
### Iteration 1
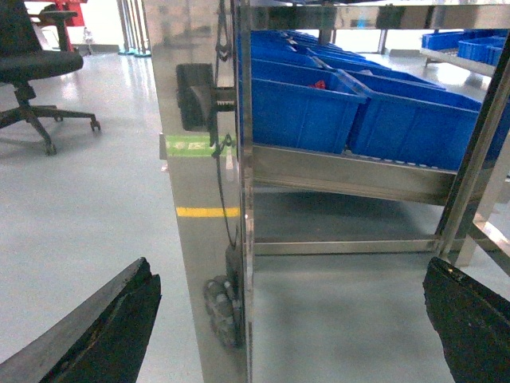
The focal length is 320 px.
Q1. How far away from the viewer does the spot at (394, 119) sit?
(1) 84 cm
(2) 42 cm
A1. (1)


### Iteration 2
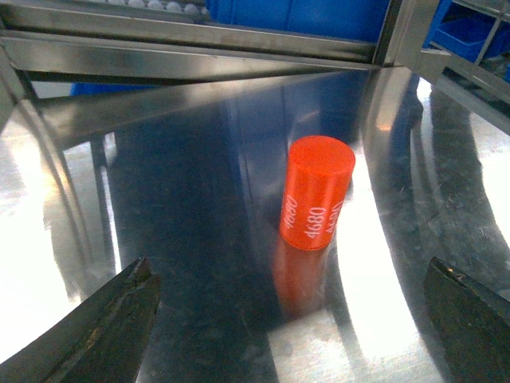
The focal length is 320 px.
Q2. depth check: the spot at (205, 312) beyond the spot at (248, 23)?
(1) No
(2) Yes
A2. (1)

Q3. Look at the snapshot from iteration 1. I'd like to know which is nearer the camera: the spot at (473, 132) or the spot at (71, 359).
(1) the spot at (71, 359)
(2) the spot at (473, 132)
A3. (1)

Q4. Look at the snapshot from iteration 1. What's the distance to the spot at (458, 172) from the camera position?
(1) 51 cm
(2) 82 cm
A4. (2)


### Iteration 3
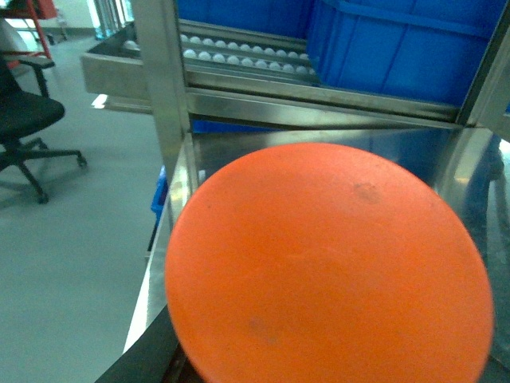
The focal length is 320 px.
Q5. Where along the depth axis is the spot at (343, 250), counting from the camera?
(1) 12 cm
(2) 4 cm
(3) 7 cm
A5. (3)


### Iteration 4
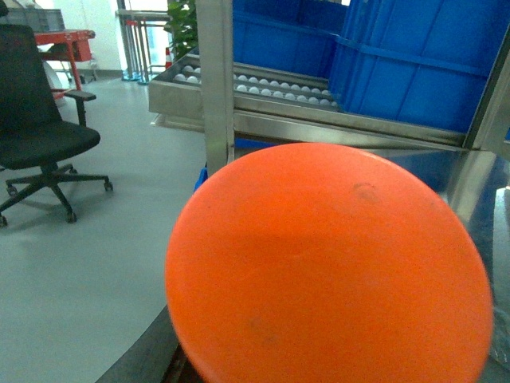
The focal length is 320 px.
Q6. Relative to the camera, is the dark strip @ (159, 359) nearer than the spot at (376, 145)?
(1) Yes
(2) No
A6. (1)

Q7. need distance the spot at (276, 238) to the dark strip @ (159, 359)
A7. 4 cm


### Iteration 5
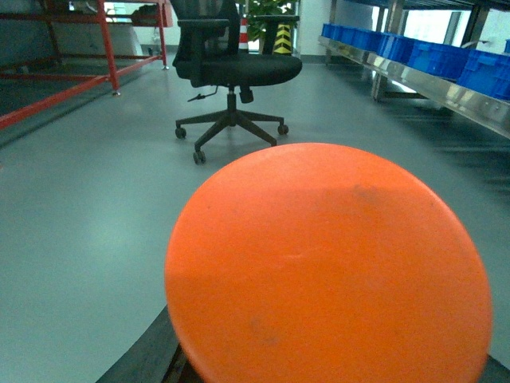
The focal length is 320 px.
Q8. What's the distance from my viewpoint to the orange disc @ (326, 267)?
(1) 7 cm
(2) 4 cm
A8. (1)

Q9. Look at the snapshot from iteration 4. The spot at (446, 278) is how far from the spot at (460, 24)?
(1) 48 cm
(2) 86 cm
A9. (2)

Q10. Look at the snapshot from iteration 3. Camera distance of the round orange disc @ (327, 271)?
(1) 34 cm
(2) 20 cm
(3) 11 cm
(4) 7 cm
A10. (4)

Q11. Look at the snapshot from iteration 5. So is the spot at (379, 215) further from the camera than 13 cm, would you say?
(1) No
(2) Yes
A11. (1)

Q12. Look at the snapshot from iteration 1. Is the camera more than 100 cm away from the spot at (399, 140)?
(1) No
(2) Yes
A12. (1)

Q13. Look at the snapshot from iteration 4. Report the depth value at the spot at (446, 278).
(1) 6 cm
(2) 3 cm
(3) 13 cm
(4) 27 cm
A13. (1)

